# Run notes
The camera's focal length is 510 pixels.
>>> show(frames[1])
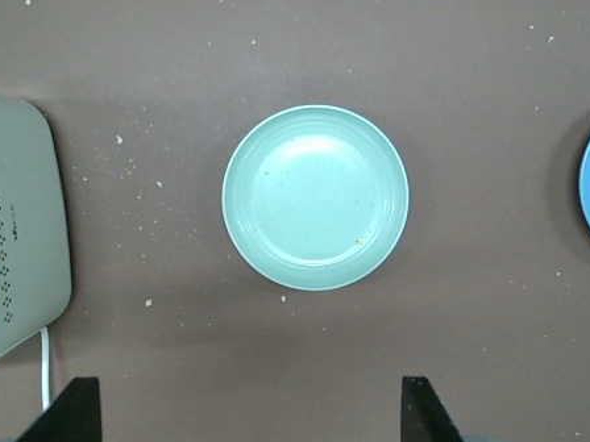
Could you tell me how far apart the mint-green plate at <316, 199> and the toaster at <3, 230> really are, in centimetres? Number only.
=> 30.4
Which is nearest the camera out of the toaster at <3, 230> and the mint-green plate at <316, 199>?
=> toaster
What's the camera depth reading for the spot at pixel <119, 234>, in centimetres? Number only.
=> 56.4
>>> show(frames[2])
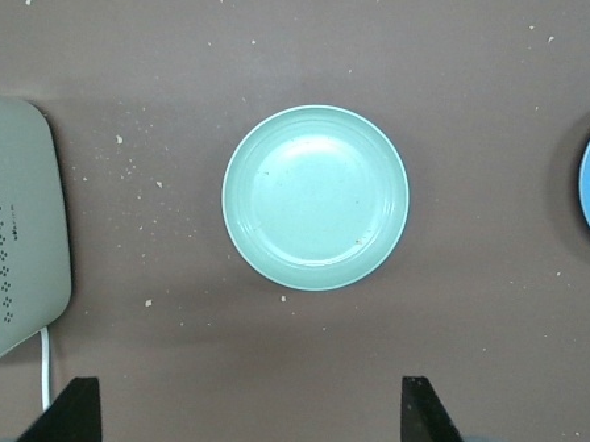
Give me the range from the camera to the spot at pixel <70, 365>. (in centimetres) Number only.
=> 58.1
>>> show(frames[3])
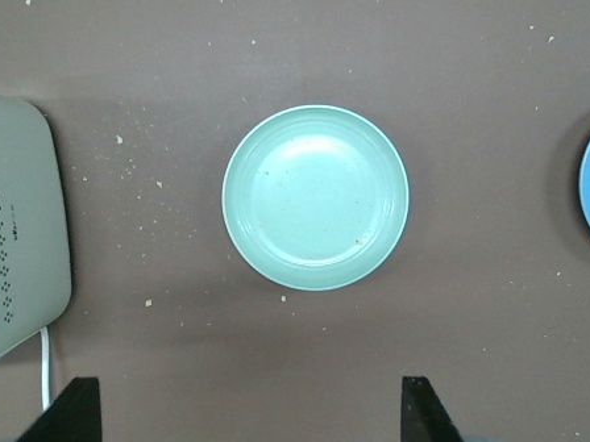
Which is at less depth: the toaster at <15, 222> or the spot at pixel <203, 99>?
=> toaster at <15, 222>
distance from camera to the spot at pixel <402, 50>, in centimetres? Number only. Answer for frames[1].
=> 54.8
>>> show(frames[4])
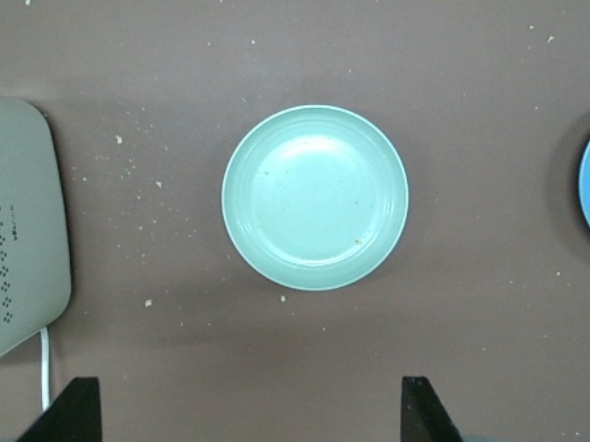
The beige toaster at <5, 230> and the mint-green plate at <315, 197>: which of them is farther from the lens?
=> mint-green plate
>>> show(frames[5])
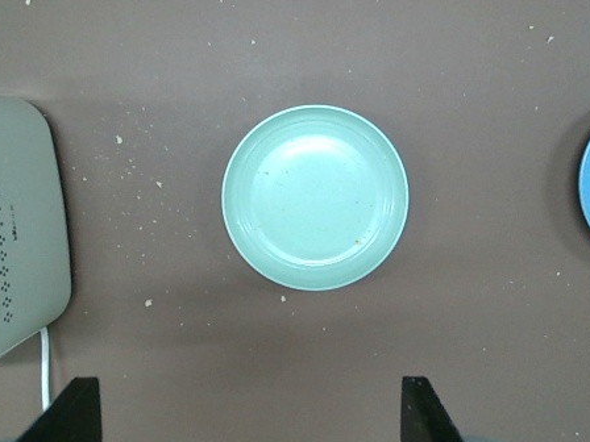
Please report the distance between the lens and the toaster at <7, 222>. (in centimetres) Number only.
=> 42.7
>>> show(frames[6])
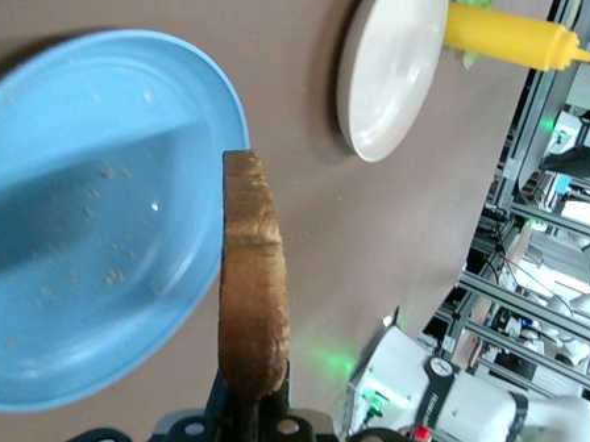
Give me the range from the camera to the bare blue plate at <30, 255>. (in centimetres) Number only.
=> 24.7
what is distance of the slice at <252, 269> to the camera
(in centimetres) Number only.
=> 12.6
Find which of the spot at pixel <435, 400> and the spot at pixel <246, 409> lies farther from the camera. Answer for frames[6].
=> spot at pixel <435, 400>
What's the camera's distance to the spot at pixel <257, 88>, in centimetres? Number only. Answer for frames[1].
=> 54.9
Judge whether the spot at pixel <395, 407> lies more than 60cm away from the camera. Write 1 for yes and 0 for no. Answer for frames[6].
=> 1
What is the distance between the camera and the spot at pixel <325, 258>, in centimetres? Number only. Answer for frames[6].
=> 59.9
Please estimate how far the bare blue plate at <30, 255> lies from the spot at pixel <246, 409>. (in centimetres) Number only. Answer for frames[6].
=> 16.9
